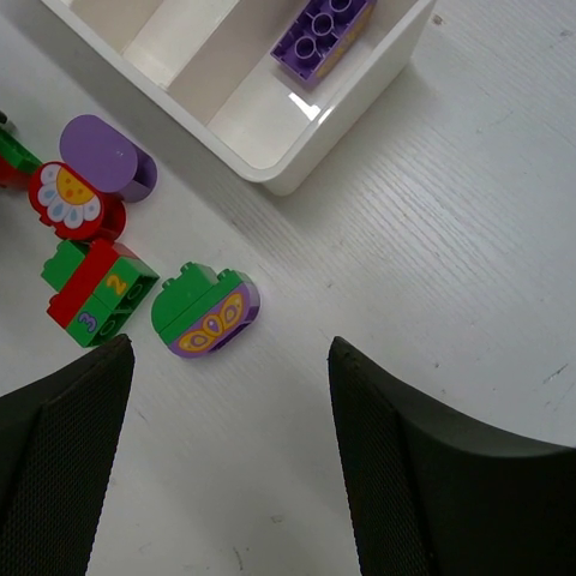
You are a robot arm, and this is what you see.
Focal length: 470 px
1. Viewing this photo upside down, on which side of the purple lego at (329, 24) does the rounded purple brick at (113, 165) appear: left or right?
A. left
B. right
B
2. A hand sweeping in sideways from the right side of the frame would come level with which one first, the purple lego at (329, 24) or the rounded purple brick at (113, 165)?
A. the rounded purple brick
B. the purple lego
B
